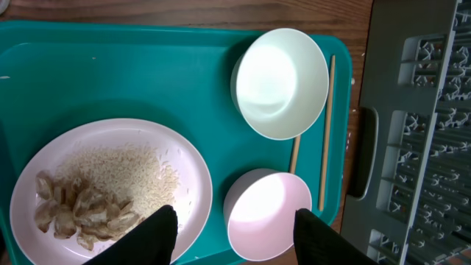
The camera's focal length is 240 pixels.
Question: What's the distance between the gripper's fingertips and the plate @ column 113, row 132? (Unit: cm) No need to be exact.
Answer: 19 centimeters

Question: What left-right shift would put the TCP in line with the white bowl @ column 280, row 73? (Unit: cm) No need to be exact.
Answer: Right by 6 centimeters

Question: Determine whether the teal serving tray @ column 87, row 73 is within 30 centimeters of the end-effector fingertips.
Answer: Yep

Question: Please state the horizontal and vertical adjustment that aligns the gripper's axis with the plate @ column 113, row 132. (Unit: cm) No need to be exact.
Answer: Left by 12 centimeters; down by 3 centimeters

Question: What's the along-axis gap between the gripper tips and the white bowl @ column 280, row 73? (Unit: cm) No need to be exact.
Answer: 23 centimeters

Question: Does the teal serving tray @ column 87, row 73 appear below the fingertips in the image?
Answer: Nope

